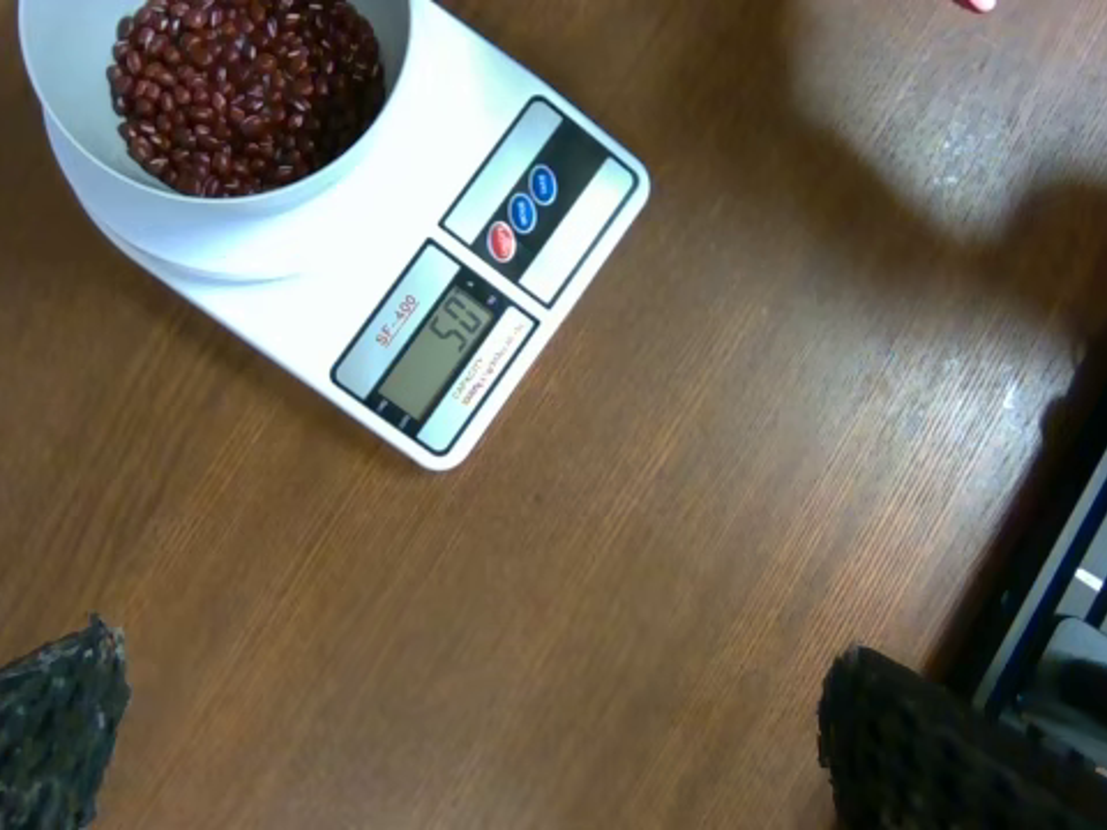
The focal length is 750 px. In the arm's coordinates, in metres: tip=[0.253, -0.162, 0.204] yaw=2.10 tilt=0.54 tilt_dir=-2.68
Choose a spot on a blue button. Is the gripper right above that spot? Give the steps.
Blue button: pixel (543, 176)
Where the gripper would land: (461, 538)
Gap right in the picture ≈ 0.031 m
Gap up in the picture ≈ 0.148 m
Picture right, in the arm's axes = (cos(yaw), sin(yaw)) = (cos(2.10), sin(2.10)) = (-0.505, 0.863)
Picture up, in the arm's axes = (-sin(yaw), cos(yaw)) = (-0.863, -0.505)
Move = gap right · picture right + gap up · picture up = 0.031 · (-0.505, 0.863) + 0.148 · (-0.863, -0.505) = (-0.143, -0.048) m
Goal = tip + move = (0.253, -0.162) + (-0.143, -0.048) = (0.110, -0.210) m
Length of the move = √((-0.143)² + (-0.048)²) = 0.151 m
Lined up (within 0.02 m)? 0.151 ≥ 0.02, so no
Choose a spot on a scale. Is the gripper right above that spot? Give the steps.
Scale: pixel (441, 257)
Where the gripper would land: (461, 538)
Gap right in the picture ≈ -0.010 m
Gap up in the picture ≈ 0.112 m
Picture right, in the arm's axes = (cos(yaw), sin(yaw)) = (cos(2.10), sin(2.10)) = (-0.505, 0.863)
Picture up, in the arm's axes = (-sin(yaw), cos(yaw)) = (-0.863, -0.505)
Move = gap right · picture right + gap up · picture up = -0.010 · (-0.505, 0.863) + 0.112 · (-0.863, -0.505) = (-0.092, -0.065) m
Goal = tip + move = (0.253, -0.162) + (-0.092, -0.065) = (0.161, -0.227) m
Length of the move = √((-0.092)² + (-0.065)²) = 0.113 m
Lined up (within 0.02 m)? 0.113 ≥ 0.02, so no
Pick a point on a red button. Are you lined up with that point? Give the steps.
Red button: pixel (501, 238)
Where the gripper would land: (461, 538)
Gap right in the picture ≈ 0.014 m
Gap up in the picture ≈ 0.121 m
Picture right, in the arm's axes = (cos(yaw), sin(yaw)) = (cos(2.10), sin(2.10)) = (-0.505, 0.863)
Picture up, in the arm's axes = (-sin(yaw), cos(yaw)) = (-0.863, -0.505)
Move = gap right · picture right + gap up · picture up = 0.014 · (-0.505, 0.863) + 0.121 · (-0.863, -0.505) = (-0.111, -0.049) m
Goal = tip + move = (0.253, -0.162) + (-0.111, -0.049) = (0.142, -0.211) m
Length of the move = √((-0.111)² + (-0.049)²) = 0.121 m
Lined up (within 0.02 m)? 0.121 ≥ 0.02, so no
